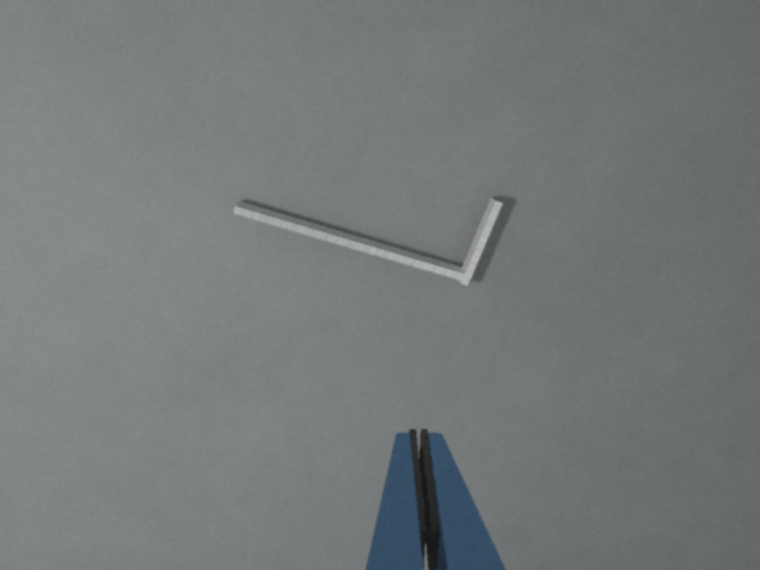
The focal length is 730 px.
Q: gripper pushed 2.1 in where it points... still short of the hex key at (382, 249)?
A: yes
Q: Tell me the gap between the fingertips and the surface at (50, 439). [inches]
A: 7.6 in, roughly.
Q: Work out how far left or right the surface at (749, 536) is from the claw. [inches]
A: Estimate: 5.9 in right.
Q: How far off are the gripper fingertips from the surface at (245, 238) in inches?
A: 4.9 in from the fingertips.
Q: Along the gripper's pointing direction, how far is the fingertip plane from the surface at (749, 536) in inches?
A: Estimated 4.4 in.
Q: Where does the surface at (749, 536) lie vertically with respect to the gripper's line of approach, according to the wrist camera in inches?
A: 5.4 in down.
